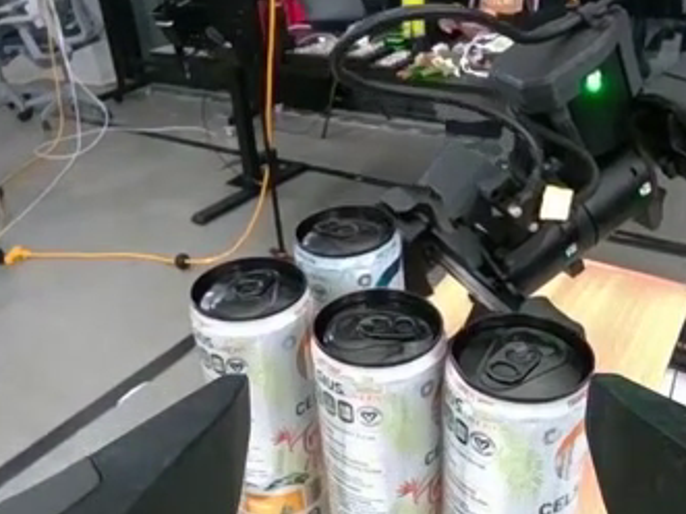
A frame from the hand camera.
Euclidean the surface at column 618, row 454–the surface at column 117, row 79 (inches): 194
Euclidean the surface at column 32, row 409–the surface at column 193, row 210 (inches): 52
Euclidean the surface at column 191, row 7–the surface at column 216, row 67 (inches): 9
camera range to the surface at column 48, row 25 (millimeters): 4088
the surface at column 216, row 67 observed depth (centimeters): 251
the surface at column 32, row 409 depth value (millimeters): 2004
